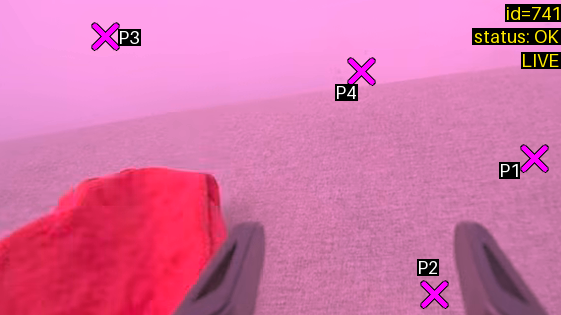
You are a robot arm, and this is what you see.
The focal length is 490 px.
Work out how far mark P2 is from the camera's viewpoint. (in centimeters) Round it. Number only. 22
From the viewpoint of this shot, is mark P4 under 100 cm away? Yes
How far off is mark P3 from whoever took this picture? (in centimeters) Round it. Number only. 65
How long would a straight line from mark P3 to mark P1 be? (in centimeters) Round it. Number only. 54
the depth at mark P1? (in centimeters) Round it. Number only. 28
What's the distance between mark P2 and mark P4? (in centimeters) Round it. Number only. 42
